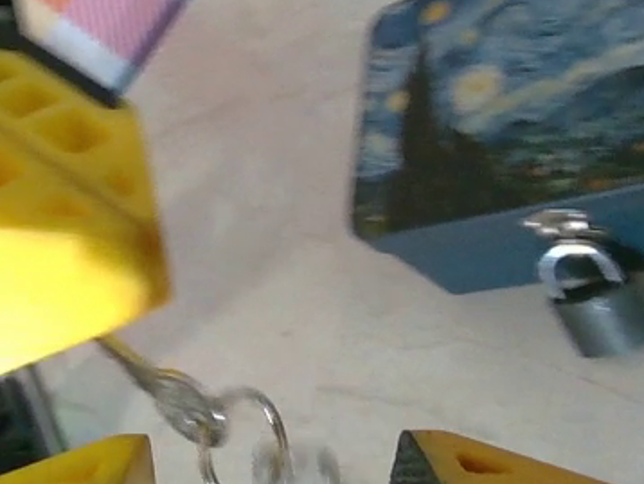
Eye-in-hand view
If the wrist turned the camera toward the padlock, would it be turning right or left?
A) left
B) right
B
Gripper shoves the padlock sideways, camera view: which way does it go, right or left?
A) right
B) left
A
